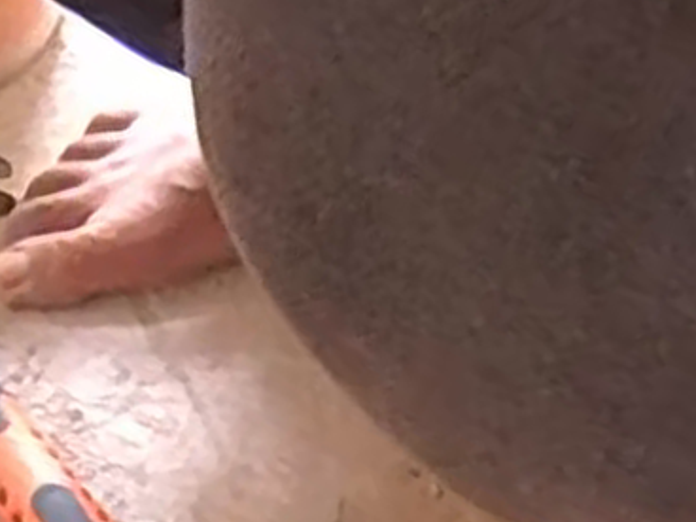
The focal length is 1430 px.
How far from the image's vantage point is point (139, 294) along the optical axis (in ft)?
1.770

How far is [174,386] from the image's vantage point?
51.3 cm

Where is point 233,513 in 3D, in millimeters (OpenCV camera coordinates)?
(-38, 85, 474)

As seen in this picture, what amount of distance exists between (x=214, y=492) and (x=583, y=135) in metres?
0.399

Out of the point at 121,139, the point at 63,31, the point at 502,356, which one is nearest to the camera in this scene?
the point at 502,356

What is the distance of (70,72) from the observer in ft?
2.097

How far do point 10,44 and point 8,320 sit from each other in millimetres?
151

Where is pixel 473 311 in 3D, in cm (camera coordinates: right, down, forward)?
(0.9, 0.4, 10.8)

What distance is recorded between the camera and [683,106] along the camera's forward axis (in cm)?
9.1

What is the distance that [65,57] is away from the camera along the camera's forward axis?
644 mm

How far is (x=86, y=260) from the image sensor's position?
0.536 meters

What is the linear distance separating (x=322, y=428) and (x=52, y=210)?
0.142 metres

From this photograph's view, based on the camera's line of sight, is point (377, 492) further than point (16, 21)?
No

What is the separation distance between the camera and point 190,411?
1.658ft

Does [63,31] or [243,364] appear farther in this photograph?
[63,31]

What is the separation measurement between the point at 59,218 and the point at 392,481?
16.9 centimetres

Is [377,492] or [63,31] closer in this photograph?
[377,492]

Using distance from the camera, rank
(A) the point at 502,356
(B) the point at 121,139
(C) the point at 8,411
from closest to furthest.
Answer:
1. (A) the point at 502,356
2. (C) the point at 8,411
3. (B) the point at 121,139

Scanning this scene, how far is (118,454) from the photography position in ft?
1.608

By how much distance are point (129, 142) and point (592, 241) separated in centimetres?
48.4

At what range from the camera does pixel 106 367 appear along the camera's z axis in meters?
0.518

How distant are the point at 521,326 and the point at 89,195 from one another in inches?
18.07

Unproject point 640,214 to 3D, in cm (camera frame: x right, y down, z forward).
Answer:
(1.9, -0.3, 9.6)
